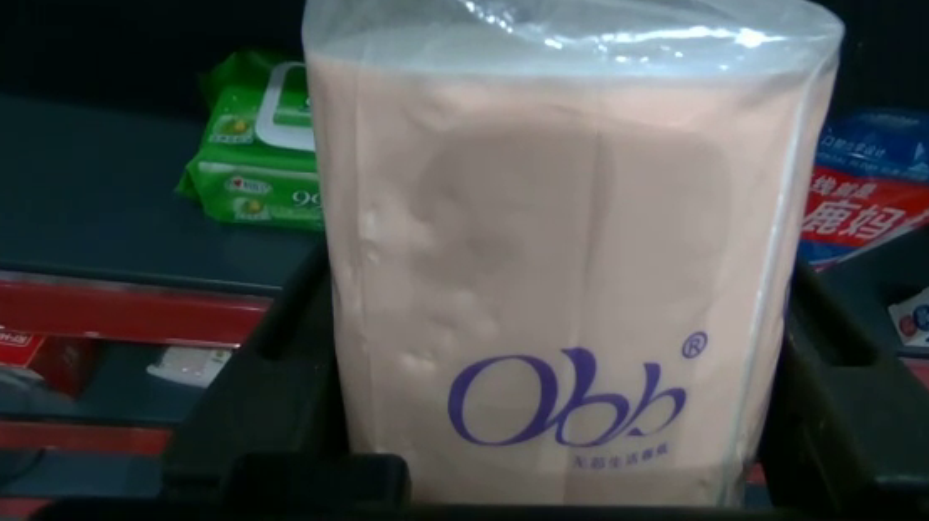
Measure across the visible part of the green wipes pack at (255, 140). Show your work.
Real span ≈ 11.9 cm
Endpoints: (248, 222), (263, 52)
Span in the image = sqrt((263 - 248)^2 + (222 - 52)^2) = 171 px
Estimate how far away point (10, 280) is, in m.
0.335
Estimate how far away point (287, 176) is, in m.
0.342
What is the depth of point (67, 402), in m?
0.669
